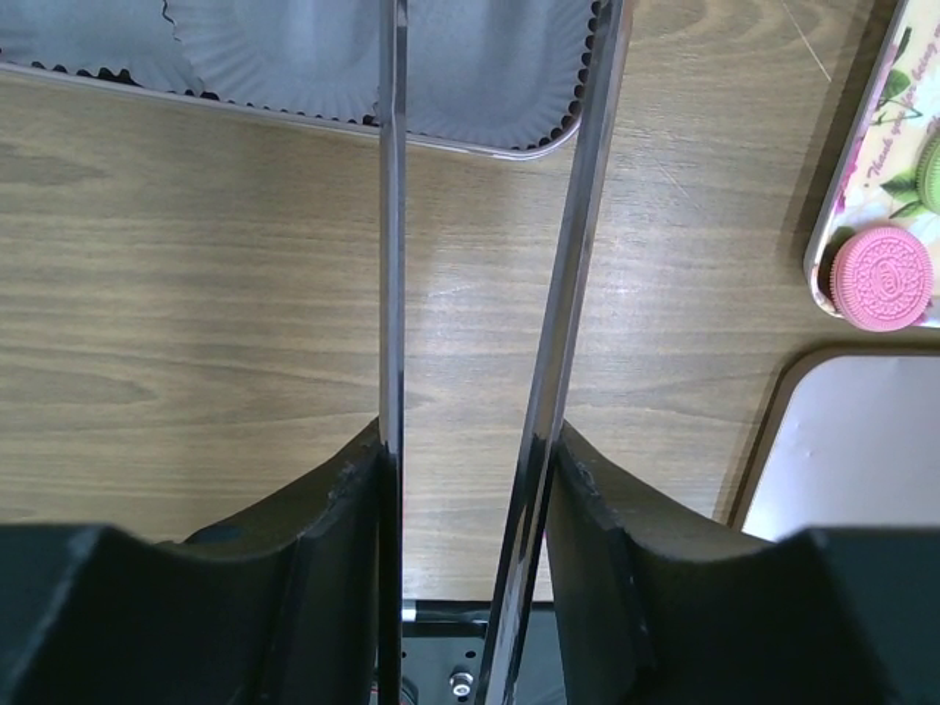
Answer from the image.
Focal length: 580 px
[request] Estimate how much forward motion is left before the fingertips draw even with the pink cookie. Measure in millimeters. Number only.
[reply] 99
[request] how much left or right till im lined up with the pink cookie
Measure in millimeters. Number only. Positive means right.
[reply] 176
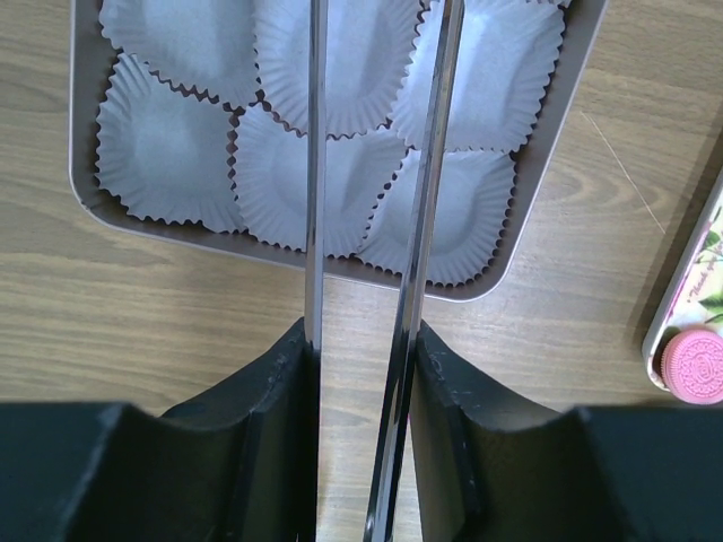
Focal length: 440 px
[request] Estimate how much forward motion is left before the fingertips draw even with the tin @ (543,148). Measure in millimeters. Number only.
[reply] 74
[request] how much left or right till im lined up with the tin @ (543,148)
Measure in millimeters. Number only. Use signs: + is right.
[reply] 76
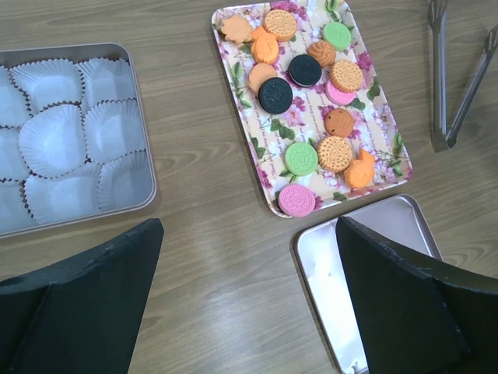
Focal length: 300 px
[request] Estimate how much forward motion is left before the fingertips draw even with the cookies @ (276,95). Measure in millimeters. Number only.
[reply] 260
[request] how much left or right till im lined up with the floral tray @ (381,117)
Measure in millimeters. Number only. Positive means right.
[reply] 190
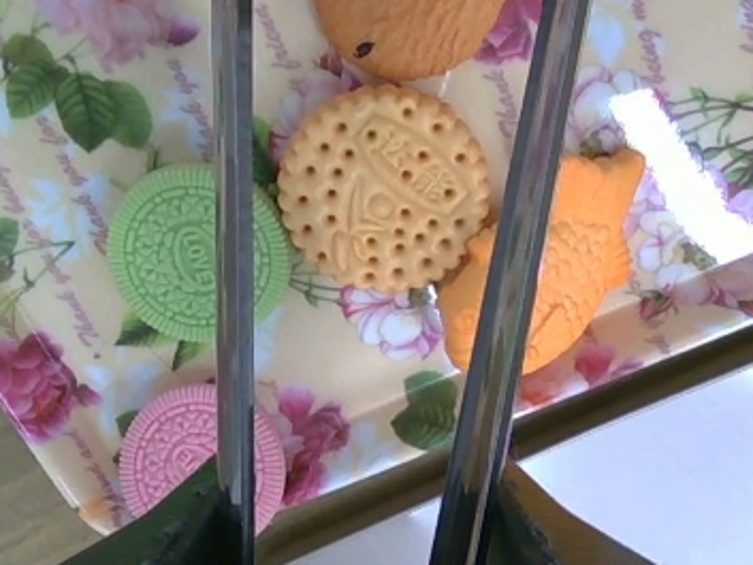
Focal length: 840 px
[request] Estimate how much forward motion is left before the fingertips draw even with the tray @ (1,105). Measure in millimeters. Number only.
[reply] 90
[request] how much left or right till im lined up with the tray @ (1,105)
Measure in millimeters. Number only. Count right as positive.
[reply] -84
